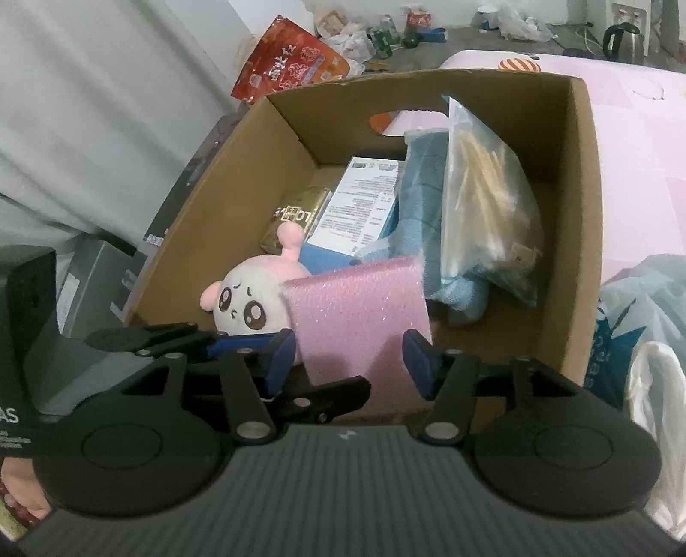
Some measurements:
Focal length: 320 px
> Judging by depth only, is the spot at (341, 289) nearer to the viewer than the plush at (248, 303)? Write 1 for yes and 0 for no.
1
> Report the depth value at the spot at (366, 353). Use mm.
~194 millimetres
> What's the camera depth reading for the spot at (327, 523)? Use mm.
~35 millimetres
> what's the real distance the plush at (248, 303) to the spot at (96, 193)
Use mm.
~1035 millimetres
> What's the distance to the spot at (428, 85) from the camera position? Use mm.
~210 millimetres
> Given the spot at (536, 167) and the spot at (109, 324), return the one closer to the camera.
the spot at (536, 167)
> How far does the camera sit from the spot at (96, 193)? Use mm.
~839 millimetres
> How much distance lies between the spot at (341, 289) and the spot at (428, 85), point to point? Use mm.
~163 millimetres
